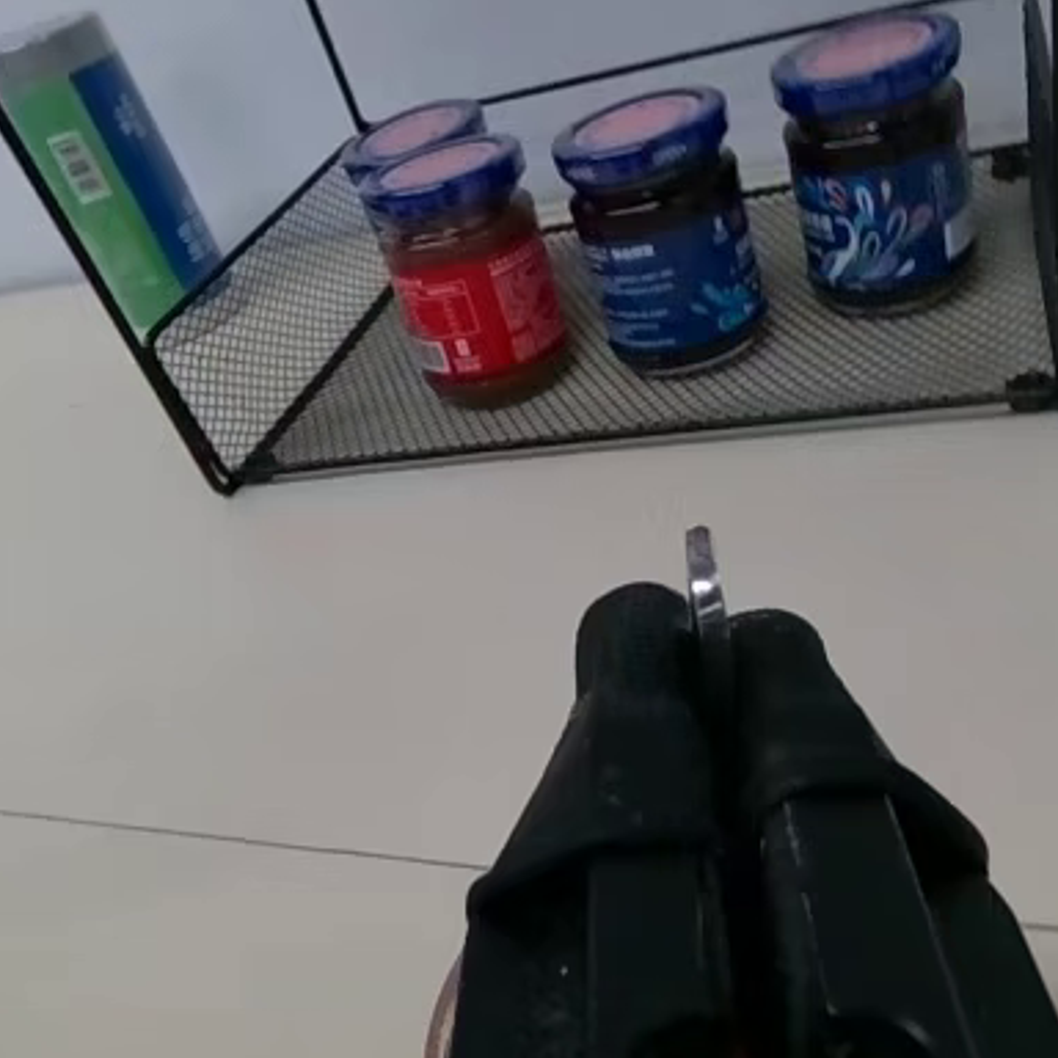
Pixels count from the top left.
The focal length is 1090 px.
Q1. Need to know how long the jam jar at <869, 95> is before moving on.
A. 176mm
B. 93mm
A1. B

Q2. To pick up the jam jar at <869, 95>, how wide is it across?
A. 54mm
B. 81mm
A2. A

